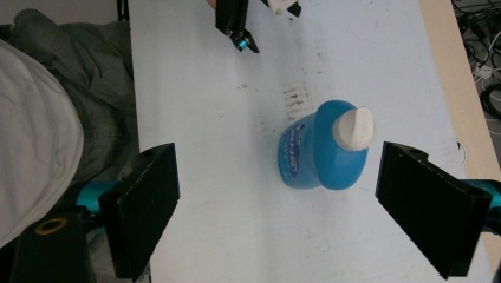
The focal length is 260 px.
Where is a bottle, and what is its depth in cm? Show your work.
Position in the image: (324, 143)
Opposite edges: (324, 186), (327, 101)
Span in the image = sqrt((327 - 324)^2 + (186 - 101)^2) = 85 px
True span ≈ 7.8 cm
Depth = focal length * true span / span in the image = 260 * 7.8 / 85 = 23.9 cm
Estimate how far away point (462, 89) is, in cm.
46.3
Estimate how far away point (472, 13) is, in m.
1.239
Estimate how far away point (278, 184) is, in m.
0.380
